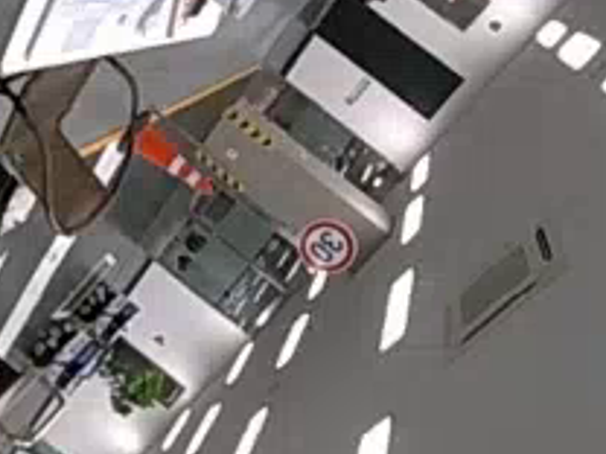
straight-line distance the spot at pixel (581, 152) to the spot at pixel (65, 178) (meters): 4.07
direct distance the spot at pixel (572, 167)–the spot at pixel (359, 432) (meters): 2.42
line length the spot at pixel (222, 272) to the spot at pixel (595, 295) (meters): 6.46
the spot at pixel (406, 362) range from camera (meters): 4.76
less depth (the spot at pixel (222, 272) vs the spot at pixel (359, 432)): spot at pixel (359, 432)
